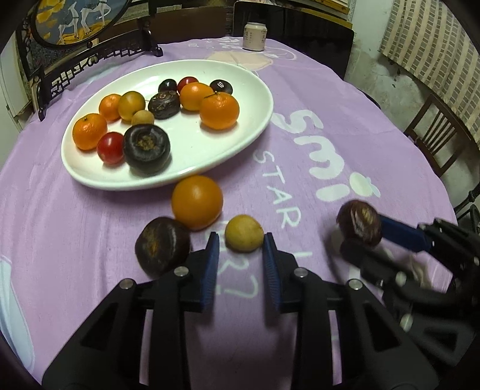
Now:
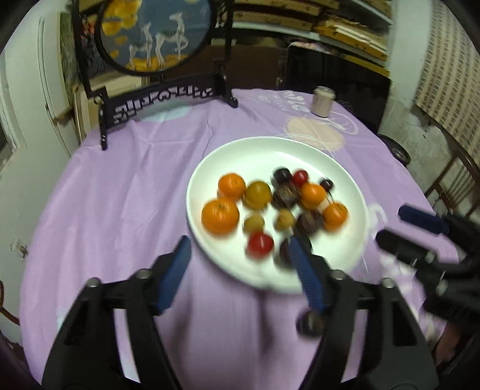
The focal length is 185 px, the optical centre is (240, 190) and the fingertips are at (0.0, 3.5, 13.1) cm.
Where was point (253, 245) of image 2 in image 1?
[101, 147]
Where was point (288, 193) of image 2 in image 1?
[162, 96]
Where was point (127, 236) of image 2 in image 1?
[34, 175]
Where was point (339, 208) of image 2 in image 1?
[221, 97]
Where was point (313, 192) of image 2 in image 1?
[192, 90]
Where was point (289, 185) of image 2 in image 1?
[169, 91]
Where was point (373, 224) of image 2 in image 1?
[300, 128]
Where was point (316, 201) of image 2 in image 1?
[197, 99]
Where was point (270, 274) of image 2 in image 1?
[120, 175]
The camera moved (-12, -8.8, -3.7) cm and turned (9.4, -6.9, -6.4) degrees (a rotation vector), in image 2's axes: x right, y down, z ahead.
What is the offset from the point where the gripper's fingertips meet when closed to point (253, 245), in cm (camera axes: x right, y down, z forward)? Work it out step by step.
In image 1: (101, 147)
Lens distortion: too large to triangulate
Estimated depth ≈ 18.7 cm
Right of the camera ≈ 1.5 cm
Down from the camera ≈ 5.8 cm
From the fingertips = (right, down, depth) - fingertips = (1.5, 5.8, 18.7) - (0.0, 3.5, 13.1) = (1.5, 2.3, 5.6) cm
Between the fingers? no
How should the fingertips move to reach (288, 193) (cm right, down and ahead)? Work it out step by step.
In image 1: (162, 96)
Lens distortion: too large to triangulate
Estimated depth ≈ 24.3 cm
Right of the camera ≈ 6.6 cm
Down from the camera ≈ 0.4 cm
From the fingertips = (right, down, depth) - fingertips = (6.6, 0.4, 24.3) - (0.0, 3.5, 13.1) = (6.6, -3.1, 11.2) cm
Between the fingers? no
